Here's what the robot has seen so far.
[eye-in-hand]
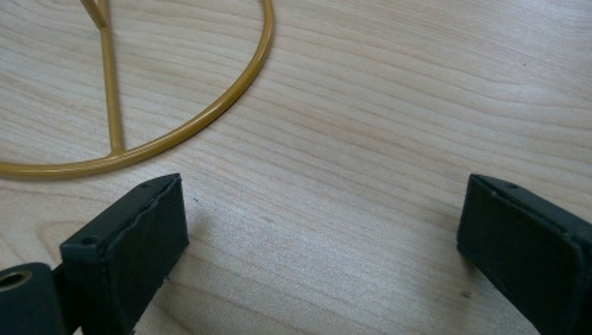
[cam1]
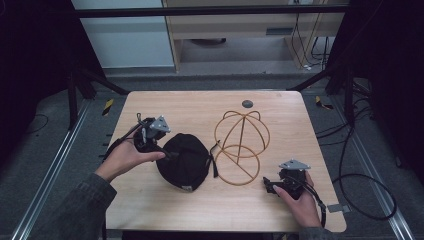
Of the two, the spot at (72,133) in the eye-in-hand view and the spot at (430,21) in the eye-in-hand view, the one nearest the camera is the spot at (72,133) in the eye-in-hand view.
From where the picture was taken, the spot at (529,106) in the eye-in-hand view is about 14.9 centimetres away.
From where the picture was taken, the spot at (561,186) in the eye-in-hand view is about 13.2 centimetres away.
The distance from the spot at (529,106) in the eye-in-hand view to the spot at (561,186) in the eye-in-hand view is 4.2 centimetres.
